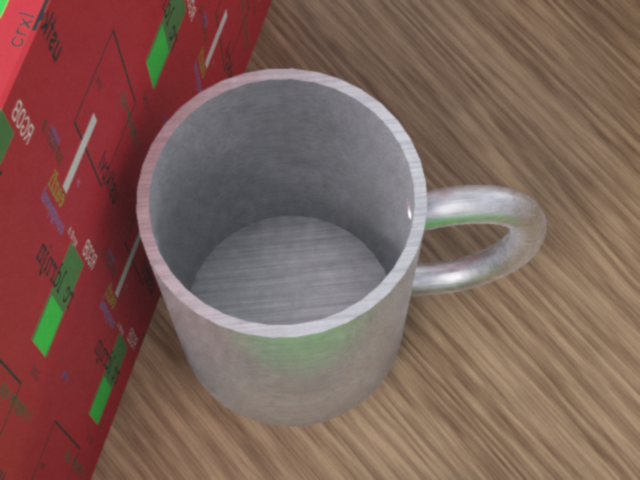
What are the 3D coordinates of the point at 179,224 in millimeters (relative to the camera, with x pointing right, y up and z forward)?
(-40, 4, 360)

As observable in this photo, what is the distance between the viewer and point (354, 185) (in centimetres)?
37.2

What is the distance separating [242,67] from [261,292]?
0.079m

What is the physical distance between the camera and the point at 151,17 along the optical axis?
308 millimetres

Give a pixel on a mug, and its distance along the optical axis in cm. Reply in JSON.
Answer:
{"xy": [304, 240], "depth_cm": 40.8}

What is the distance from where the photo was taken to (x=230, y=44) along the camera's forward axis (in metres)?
0.400

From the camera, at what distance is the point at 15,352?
0.920 feet

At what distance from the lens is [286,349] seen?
30.9 cm

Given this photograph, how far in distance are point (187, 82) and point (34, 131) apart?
11.2 centimetres

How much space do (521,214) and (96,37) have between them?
0.122m

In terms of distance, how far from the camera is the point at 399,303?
32.7 cm

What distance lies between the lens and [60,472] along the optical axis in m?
0.347

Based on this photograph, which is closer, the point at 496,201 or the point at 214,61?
the point at 496,201

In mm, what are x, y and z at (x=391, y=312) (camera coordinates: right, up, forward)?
(18, -19, 325)

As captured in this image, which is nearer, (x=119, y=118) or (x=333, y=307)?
(x=119, y=118)

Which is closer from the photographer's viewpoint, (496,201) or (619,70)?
(496,201)

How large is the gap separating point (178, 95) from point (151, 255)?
65 mm

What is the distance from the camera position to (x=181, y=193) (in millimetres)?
349
